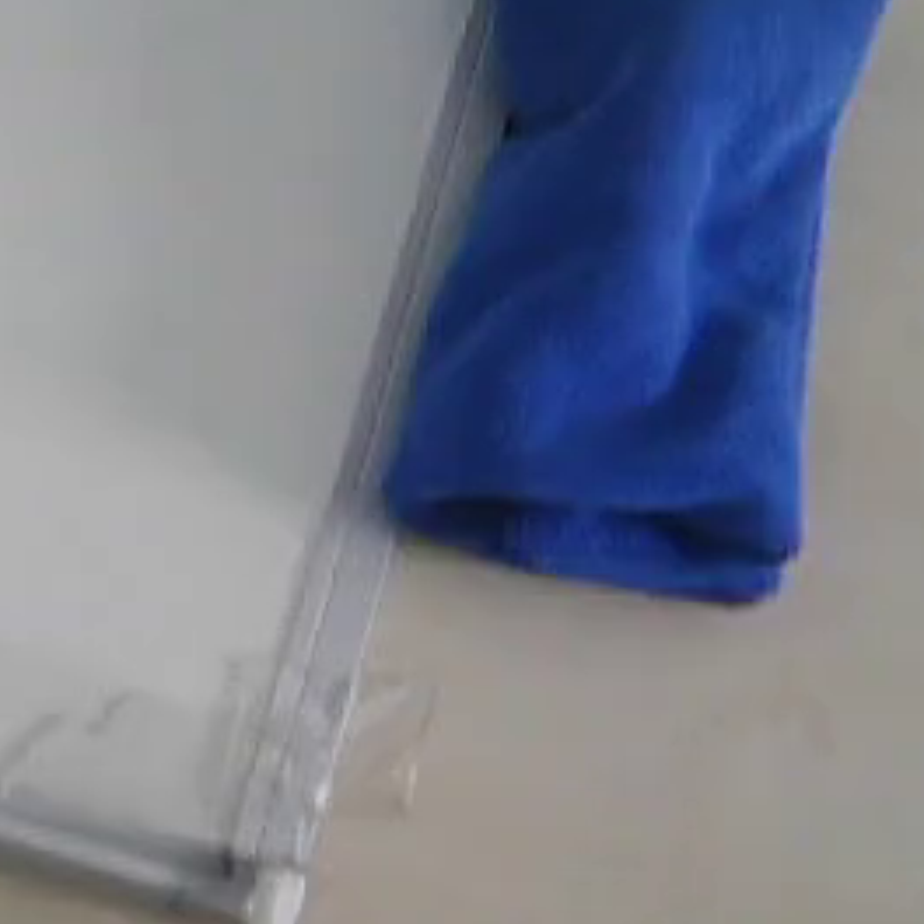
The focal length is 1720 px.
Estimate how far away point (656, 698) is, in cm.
35.0
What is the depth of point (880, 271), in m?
0.383
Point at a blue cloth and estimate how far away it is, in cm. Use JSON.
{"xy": [607, 414], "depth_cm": 32.1}
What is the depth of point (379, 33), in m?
0.374
